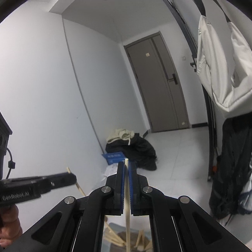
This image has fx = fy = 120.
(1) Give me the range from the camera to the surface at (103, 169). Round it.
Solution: I'd estimate 135 cm.
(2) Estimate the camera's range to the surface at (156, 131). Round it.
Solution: Approximately 260 cm.
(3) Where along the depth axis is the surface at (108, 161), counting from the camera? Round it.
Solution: It's about 139 cm away.
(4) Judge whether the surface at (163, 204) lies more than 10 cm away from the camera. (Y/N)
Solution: N
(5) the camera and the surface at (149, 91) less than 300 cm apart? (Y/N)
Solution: Y
